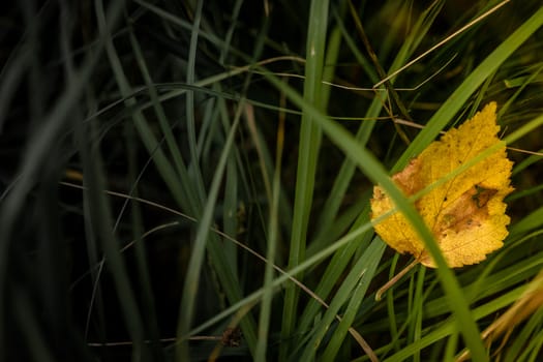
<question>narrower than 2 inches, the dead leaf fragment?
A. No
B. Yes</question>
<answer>B. Yes</answer>
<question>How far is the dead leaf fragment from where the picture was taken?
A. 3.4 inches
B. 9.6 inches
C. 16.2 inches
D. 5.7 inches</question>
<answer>B. 9.6 inches</answer>
